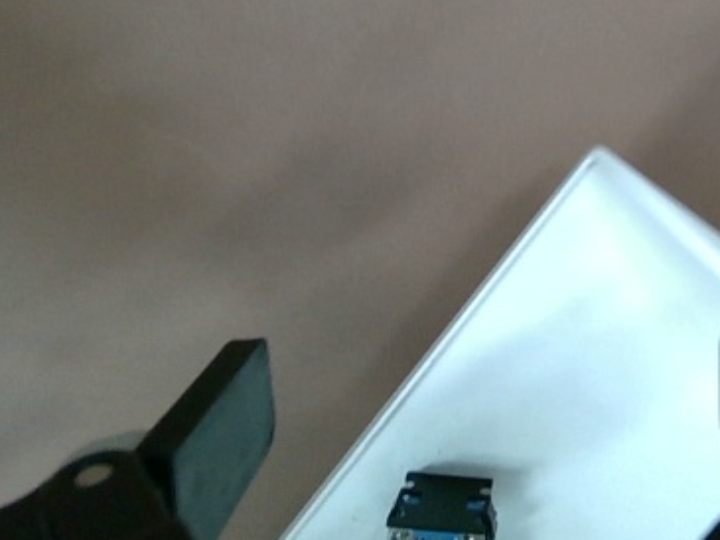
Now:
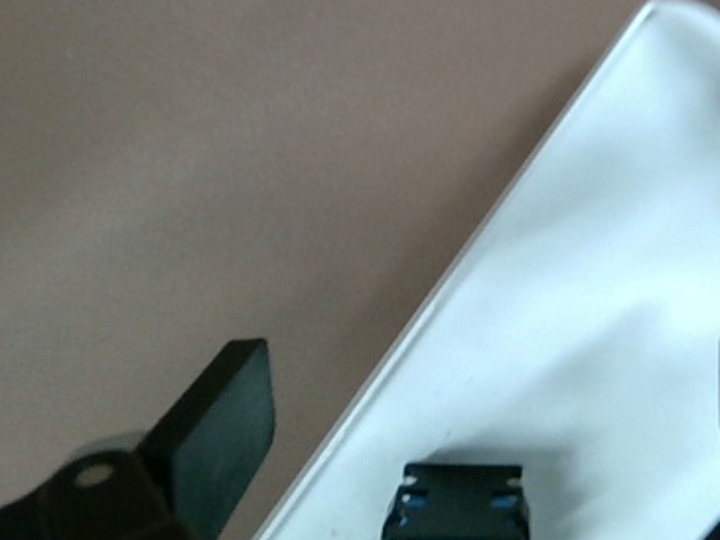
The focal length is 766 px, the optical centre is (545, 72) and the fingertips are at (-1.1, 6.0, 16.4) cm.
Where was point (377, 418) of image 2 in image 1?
[389, 436]
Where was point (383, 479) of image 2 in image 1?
[391, 482]
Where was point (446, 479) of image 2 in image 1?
[436, 486]
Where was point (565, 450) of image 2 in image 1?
[524, 470]
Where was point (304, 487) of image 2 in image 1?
[333, 485]
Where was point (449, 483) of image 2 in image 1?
[438, 489]
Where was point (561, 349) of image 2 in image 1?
[524, 397]
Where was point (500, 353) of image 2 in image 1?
[479, 396]
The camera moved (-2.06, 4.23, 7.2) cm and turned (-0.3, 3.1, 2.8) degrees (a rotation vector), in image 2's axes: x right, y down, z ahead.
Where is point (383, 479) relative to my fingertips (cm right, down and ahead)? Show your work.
Same point in image 1: (391, 482)
Lens distortion: small
Corrected for the turn = (391, 482) rotated by (0.3, -3.1, -2.8) degrees = (368, 490)
Parallax in x = 368 - 383 = -15 px
Pixels from centre = 368 - 545 = -177 px
Depth = (focal length · move right - pixels from centre · move ahead) / parallax = (766 · (-2.06) - (-177) · 7.2) / (-15) = (-1577.96 - (-1274.4)) / (-15) = -303.56 / (-15) = 20.2 cm
Right of the camera ≈ -4.3 cm
Down from the camera ≈ 10.9 cm
From the fingertips = (right, down, depth) - fingertips = (-4.3, 10.9, 20.2) - (-1.1, 6.0, 16.4) = (-3.2, 4.9, 3.8) cm
If I closed now, would that point be between the fingertips? no
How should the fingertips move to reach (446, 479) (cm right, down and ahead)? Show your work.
Same point in image 1: (436, 486)
Lens distortion: small
Corrected for the turn = (436, 486) rotated by (0.3, -3.1, -2.8) degrees = (414, 490)
Parallax in x = 414 - 446 = -32 px
Pixels from centre = 414 - 545 = -131 px
Depth = (focal length · move right - pixels from centre · move ahead) / parallax = (766 · (-2.06) - (-131) · 7.2) / (-32) = (-1577.96 - (-943.2)) / (-32) = -634.76 / (-32) = 19.8 cm
Right of the camera = (x - centre x) · depth / focal length = (446 - 545) · 19.8 / 766 = -2.6 cm
Down from the camera = (y - centre y) · depth / focal length = (479 - 72) · 19.8 / 766 = 10.5 cm
From the fingertips = (right, down, depth) - fingertips = (-2.6, 10.5, 19.8) - (-1.1, 6.0, 16.4) = (-1.5, 4.5, 3.4) cm
If I closed now, would that point be between the fingertips? no
